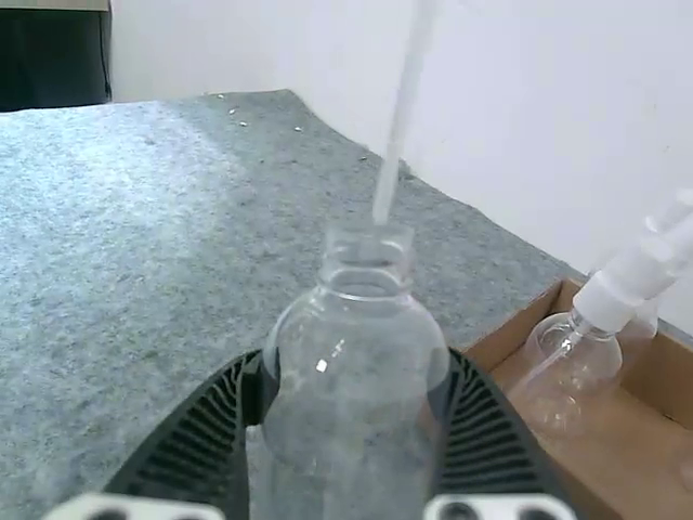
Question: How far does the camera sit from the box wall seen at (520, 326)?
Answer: 33.7 cm.

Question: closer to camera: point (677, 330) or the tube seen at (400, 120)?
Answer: Point (677, 330).

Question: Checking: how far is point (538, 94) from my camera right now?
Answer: 46.4 cm.

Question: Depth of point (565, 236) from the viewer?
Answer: 48.2 cm.

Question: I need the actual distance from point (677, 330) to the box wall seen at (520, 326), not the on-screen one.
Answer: 18.7 cm.

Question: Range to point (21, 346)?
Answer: 28.8 cm.

